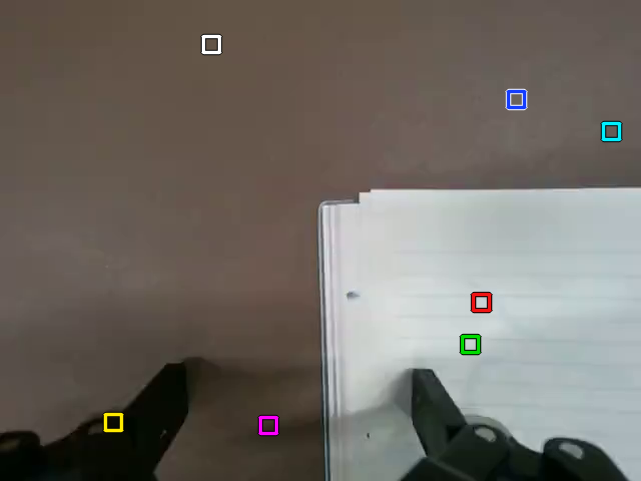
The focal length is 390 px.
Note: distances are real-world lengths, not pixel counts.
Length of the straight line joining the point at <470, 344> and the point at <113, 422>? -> around 11.7 centimetres
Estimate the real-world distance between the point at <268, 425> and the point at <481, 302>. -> around 9.2 centimetres
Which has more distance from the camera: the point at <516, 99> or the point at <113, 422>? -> the point at <516, 99>
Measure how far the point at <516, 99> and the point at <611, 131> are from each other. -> around 3.8 centimetres
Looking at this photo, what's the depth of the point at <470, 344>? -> around 14.2 centimetres
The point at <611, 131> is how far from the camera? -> around 14.5 centimetres
